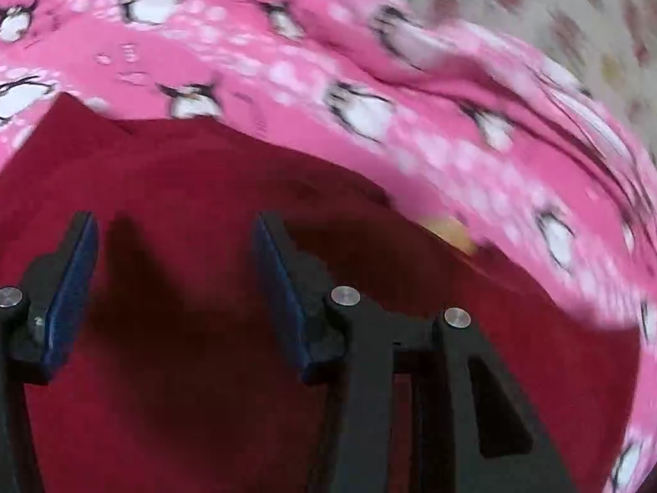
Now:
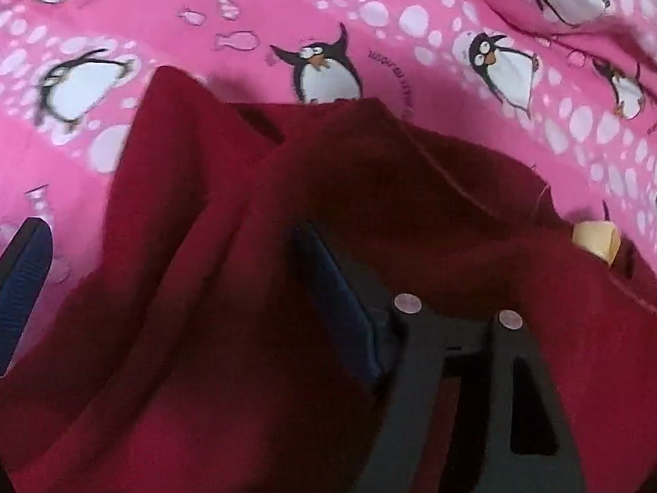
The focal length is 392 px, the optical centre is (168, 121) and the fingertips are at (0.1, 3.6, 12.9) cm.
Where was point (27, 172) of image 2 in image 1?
out of view
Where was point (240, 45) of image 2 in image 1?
[133, 81]
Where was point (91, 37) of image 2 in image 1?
[30, 68]
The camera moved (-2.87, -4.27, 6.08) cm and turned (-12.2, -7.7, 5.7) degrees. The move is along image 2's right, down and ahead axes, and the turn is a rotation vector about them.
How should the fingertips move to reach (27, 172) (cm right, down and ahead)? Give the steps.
In image 1: out of view, so can't triangulate
Depth by eye ≈ 17.3 cm
Right of the camera ≈ -6.5 cm
Down from the camera ≈ 2.4 cm
Offset = (right, down, depth) - fingertips = (-6.5, 2.4, 17.3) - (0.1, 3.6, 12.9) = (-6.6, -1.2, 4.4) cm
Would the fingertips close on that exact spot? no
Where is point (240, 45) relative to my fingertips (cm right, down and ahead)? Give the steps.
In image 1: (133, 81)
Lens distortion: small
Without the rotation = (133, 81) rotated by (12.2, 7.7, -5.7) degrees = (177, -5)
Disparity in x = 177 - 240 = -63 px
Pixels from centre = 177 - 168 = 9 px
Depth = (focal length * move right - pixels from centre * move ahead) / disparity = (392 * (-2.87) - 9 * 6.08) / (-63) = (-1125.04 - 54.72) / (-63) = -1179.76 / (-63) = 18.7 cm
Right of the camera = (x - centre x) * depth / focal length = (240 - 168) * 18.7 / 392 = 3.4 cm
Down from the camera = (y - centre y) * depth / focal length = (45 - 121) * 18.7 / 392 = -3.6 cm
Offset = (right, down, depth) - fingertips = (3.4, -3.6, 18.7) - (0.1, 3.6, 12.9) = (3.3, -7.2, 5.8) cm
Would the fingertips close on that exact spot? no
